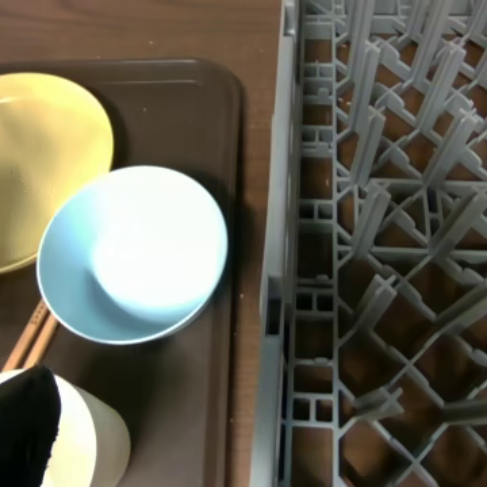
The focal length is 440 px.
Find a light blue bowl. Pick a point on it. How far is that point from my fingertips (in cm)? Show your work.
Where the fingertips would meet: pixel (265, 402), depth ~ 9.5 cm
Light blue bowl: pixel (133, 248), depth ~ 31.3 cm
Forward = object depth - fingertip depth = 31.3 - 9.5 = 21.8 cm
Right of the fingertips ~ -9.5 cm
Down from the fingertips ~ -3.0 cm
Distance = sqrt(forward**2 + right**2 + down**2) = sqrt(21.8**2 + (-9.5)**2 + (-3.0)**2) = 24.0 cm
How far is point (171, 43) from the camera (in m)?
0.41
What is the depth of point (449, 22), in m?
0.39
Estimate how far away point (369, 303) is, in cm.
23.0
